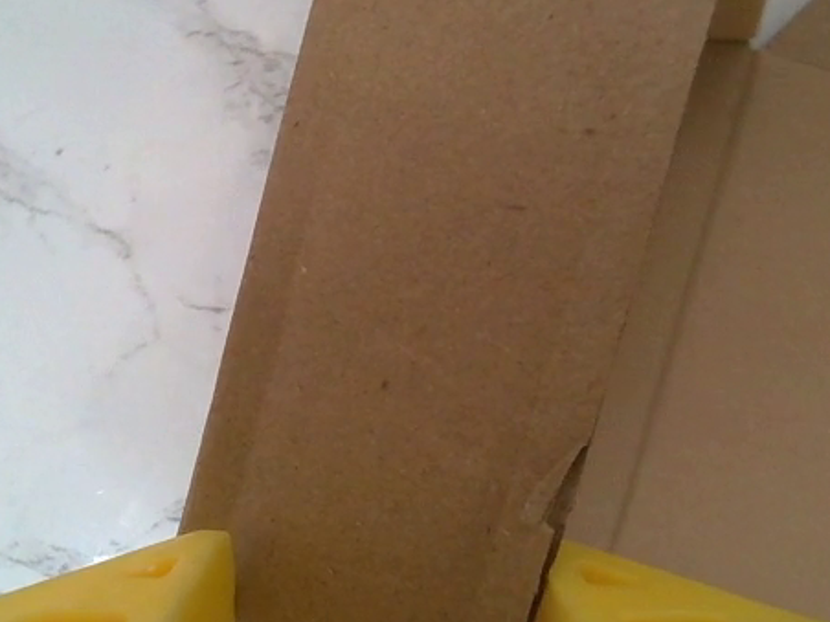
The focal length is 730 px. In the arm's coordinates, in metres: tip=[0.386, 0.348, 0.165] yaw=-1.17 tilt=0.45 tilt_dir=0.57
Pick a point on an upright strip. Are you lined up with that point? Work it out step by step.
Upright strip: at (465, 268)
Spot straight below the gripper: (377, 571)
Gap right in the picture ≈ 0.011 m
Gap up in the picture ≈ 0.039 m
Picture right, in the arm's axes = (cos(yaw), sin(yaw)) = (cos(-1.17), sin(-1.17)) = (0.390, -0.921)
Picture up, in the arm's axes = (-sin(yaw), cos(yaw)) = (0.921, 0.390)
Move = gap right × picture right + gap up × picture up = 0.011 × (0.390, -0.921) + 0.039 × (0.921, 0.390) = (0.040, 0.005) m
New position = tip + move = (0.386, 0.348) + (0.040, 0.005) = (0.426, 0.353) m
Length of the move = √(0.040² + 0.005²) = 0.040 m
Lined up (within 0.02 m)? 0.040 ≥ 0.02, so no
